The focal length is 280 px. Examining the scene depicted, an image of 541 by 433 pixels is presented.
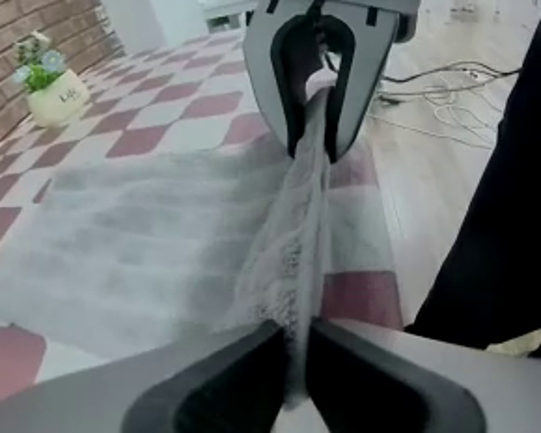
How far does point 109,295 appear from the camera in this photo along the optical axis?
200 millimetres

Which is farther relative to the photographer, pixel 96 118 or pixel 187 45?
pixel 187 45

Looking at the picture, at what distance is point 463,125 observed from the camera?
132.1 cm

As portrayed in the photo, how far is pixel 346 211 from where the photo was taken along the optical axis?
0.205m

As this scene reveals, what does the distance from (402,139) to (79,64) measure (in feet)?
4.836

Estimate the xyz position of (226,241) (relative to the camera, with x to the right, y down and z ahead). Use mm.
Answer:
(-32, 19, 208)

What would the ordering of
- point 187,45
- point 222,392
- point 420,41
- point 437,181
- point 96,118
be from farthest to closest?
point 420,41 > point 437,181 > point 187,45 > point 96,118 > point 222,392

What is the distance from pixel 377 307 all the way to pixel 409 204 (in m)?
1.077

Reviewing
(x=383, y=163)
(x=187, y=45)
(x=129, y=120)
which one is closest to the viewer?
(x=129, y=120)

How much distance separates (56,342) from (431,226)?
1138 millimetres

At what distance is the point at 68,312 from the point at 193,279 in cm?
11.2

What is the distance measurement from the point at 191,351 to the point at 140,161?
0.268 m

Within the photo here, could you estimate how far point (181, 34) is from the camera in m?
1.002

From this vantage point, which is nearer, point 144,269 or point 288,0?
point 288,0

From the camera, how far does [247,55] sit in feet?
0.556

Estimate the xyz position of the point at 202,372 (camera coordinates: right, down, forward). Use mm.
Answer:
(-18, 42, 72)

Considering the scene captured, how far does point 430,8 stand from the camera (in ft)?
9.421

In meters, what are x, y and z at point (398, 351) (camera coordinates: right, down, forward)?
(0.038, 0.042, 0.078)

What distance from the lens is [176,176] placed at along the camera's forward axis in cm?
26.9

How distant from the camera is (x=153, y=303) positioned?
0.620 ft

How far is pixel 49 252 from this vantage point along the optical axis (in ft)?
0.803

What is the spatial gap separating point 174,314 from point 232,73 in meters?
0.392

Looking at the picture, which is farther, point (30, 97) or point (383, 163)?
point (383, 163)
